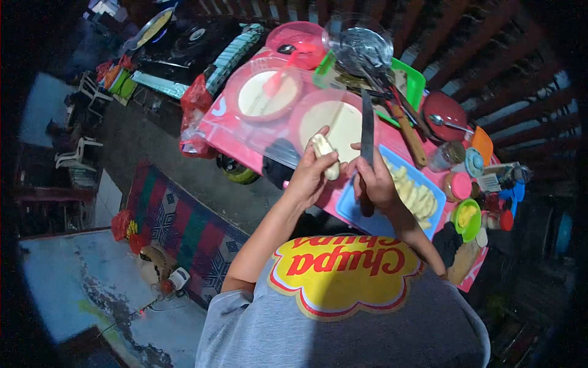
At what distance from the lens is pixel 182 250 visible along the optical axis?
132.3cm

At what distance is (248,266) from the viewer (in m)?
0.307

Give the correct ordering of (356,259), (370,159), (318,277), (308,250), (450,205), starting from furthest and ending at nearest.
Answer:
(450,205) → (370,159) → (308,250) → (356,259) → (318,277)

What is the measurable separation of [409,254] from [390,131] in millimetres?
427

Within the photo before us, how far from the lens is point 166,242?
133.5cm

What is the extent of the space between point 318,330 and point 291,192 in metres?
0.207

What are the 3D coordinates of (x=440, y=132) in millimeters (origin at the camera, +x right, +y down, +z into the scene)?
(462, -194, 477)

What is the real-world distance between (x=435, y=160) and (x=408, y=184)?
0.455 ft

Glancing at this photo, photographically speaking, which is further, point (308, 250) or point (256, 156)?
point (256, 156)

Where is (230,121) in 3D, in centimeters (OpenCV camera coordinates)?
(-23.8, -23.4, 57.4)

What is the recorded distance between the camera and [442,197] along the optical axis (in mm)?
476

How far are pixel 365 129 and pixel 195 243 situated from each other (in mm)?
1520

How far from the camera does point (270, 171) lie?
1.718ft

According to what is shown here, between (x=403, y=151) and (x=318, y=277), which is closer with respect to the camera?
(x=318, y=277)

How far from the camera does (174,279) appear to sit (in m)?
1.202

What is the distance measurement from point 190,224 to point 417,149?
61.56 inches

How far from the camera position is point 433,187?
1.599 ft

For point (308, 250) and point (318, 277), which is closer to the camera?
point (318, 277)

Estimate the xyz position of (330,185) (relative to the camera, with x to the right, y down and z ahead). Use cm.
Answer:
(8.3, -1.7, 52.6)

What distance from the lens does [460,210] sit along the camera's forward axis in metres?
0.451

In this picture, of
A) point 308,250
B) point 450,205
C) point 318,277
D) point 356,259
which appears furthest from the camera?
point 450,205

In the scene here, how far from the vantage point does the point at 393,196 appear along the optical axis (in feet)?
0.961

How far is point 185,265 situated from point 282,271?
5.040ft
